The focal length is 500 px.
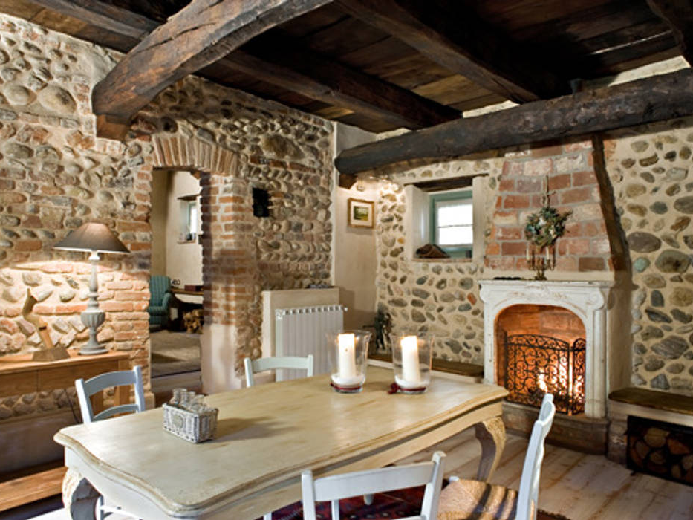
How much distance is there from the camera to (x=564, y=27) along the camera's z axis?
3.05 metres

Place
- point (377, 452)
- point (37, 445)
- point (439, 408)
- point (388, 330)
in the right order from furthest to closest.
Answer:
point (388, 330), point (37, 445), point (439, 408), point (377, 452)

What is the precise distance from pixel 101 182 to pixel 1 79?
83 centimetres

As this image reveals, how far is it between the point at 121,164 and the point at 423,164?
2770mm

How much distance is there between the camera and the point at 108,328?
3660 mm

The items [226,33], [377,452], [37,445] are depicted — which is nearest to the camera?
[377,452]

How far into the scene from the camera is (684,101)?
9.43ft

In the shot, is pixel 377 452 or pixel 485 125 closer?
pixel 377 452

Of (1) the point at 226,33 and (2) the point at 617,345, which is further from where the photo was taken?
(2) the point at 617,345

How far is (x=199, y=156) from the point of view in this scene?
4.12m

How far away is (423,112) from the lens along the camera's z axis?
4324 mm

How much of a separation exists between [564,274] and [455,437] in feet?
4.96

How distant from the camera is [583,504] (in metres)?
2.74

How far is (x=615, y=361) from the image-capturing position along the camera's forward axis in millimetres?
3572

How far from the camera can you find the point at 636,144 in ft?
12.3

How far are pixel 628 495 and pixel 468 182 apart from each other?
3035mm

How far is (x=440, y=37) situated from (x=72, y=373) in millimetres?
2926

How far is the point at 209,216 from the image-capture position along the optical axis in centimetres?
460

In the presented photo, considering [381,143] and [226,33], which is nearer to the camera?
[226,33]

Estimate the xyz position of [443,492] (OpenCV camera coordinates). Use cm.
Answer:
(39, 93, 199)

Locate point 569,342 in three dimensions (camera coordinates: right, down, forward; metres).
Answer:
(1.83, 0.68, 4.06)

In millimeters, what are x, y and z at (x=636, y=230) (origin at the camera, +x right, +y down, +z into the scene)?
(2219, -224, 3751)

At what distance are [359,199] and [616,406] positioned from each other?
3137mm
